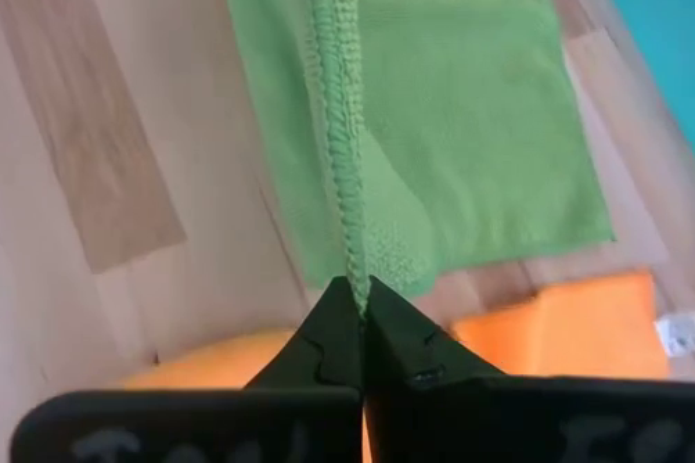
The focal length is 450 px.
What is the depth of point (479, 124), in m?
0.266
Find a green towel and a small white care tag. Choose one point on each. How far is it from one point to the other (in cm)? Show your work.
Green towel: at (429, 160), depth ≈ 25.5 cm
Small white care tag: at (681, 332), depth ≈ 26.5 cm
Offset across the image ≈ 18.4 cm
Depth offset = 26.5 − 25.5 = 1.0 cm
Total distance = √(offset across the image² + depth offset²) = √(18.4² + 1.0²) = 18.4 cm
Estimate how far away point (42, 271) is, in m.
0.209
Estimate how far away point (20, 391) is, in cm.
19.8
